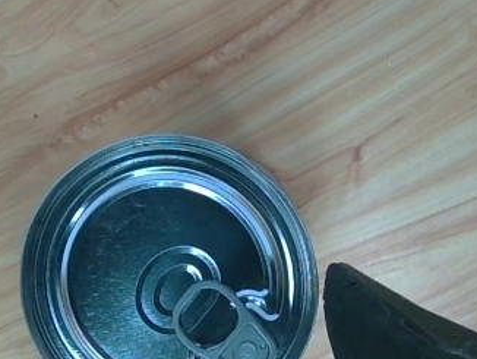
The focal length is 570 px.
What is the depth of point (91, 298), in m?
0.164
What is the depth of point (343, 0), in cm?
25.2
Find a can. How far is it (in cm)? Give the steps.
Position in the image: (170, 273)
Edge pixels: (30, 329), (307, 236)
Size in the image = √((307 - 30)² + (329 - 236)²) = 292 px
True size ≈ 8.4 cm
Distance from the camera = focal length · true size / size in the image = 570 · 8.4 / 292 = 16.4 cm
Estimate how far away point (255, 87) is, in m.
0.261
